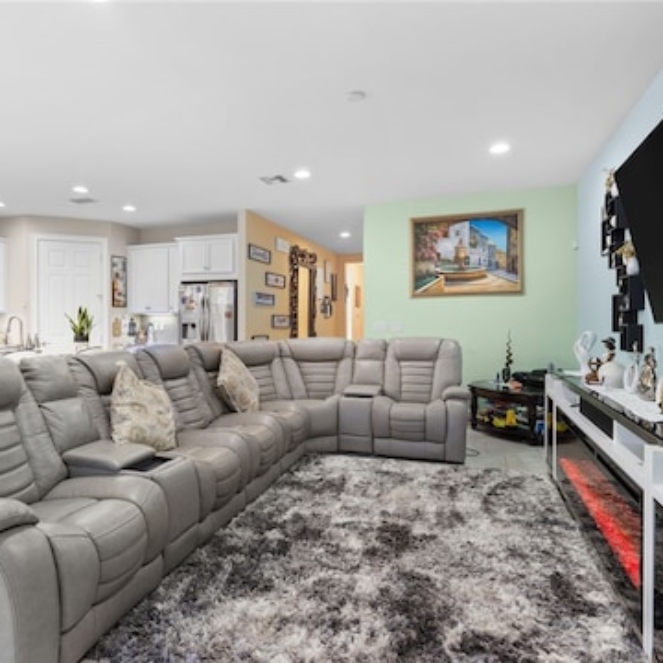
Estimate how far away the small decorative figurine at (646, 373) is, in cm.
242.8
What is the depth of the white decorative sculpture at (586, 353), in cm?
332.2
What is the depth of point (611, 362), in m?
2.73
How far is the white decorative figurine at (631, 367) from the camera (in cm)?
258.4
